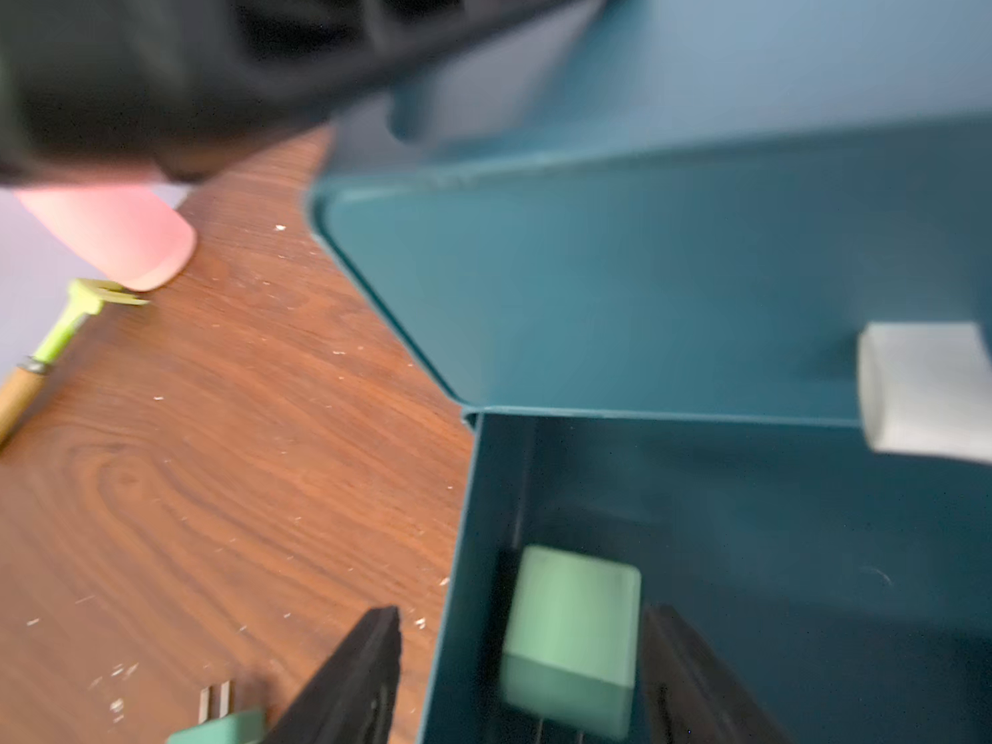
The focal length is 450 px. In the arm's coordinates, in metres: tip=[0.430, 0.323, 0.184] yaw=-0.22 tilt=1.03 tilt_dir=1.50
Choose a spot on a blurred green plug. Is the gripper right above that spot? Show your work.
Blurred green plug: pixel (570, 636)
Where the gripper would land: (536, 646)
Offset right in the picture ≈ 0.011 m
Offset up in the picture ≈ 0.002 m
Picture right, in the arm's axes = (cos(yaw), sin(yaw)) = (cos(-0.22), sin(-0.22)) = (0.976, -0.218)
Picture up, in the arm's axes = (-sin(yaw), cos(yaw)) = (0.218, 0.976)
Move = offset right × picture right + offset up × picture up = 0.011 × (0.976, -0.218) + 0.002 × (0.218, 0.976) = (0.011, 0.000) m
Target = tip + move = (0.430, 0.323) + (0.011, 0.000) = (0.441, 0.323) m
Length of the move = √(0.011² + 0.000²) = 0.011 m
Lined up (within 0.02 m)? 0.011 < 0.02, so yes
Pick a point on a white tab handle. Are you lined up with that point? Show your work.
White tab handle: pixel (933, 391)
Where the gripper would land: (536, 646)
Offset right in the picture ≈ 0.073 m
Offset up in the picture ≈ 0.027 m
Picture right, in the arm's axes = (cos(yaw), sin(yaw)) = (cos(-0.22), sin(-0.22)) = (0.976, -0.218)
Picture up, in the arm's axes = (-sin(yaw), cos(yaw)) = (0.218, 0.976)
Move = offset right × picture right + offset up × picture up = 0.073 × (0.976, -0.218) + 0.027 × (0.218, 0.976) = (0.077, 0.010) m
Target = tip + move = (0.430, 0.323) + (0.077, 0.010) = (0.507, 0.333) m
Length of the move = √(0.077² + 0.010²) = 0.078 m
Lined up (within 0.02 m)? 0.078 ≥ 0.02, so no
